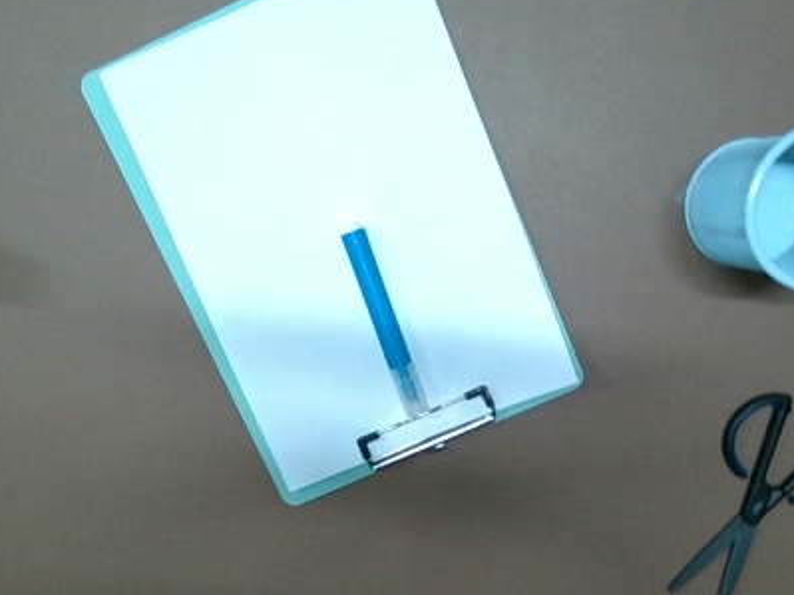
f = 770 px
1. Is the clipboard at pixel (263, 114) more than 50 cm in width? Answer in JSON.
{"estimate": false}
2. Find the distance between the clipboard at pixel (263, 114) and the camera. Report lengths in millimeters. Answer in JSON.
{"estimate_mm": 482}
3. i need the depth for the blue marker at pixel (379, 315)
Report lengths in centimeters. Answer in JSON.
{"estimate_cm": 49.7}
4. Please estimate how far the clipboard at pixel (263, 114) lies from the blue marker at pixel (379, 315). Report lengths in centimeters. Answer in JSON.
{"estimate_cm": 14.5}
